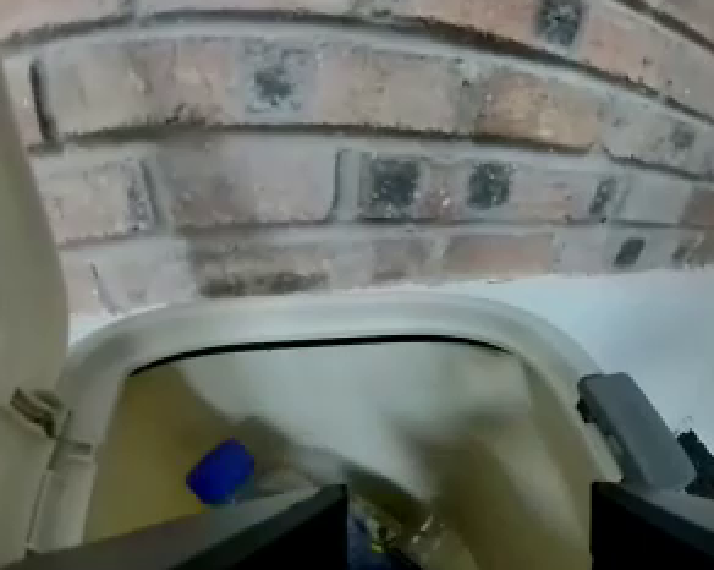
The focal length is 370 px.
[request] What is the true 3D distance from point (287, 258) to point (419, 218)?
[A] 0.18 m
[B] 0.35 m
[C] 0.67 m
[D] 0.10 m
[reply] D
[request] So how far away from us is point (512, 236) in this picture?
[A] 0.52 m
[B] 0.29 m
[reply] B
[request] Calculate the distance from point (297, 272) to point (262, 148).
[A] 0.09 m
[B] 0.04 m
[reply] A
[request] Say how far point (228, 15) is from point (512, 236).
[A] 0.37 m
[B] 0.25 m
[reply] B
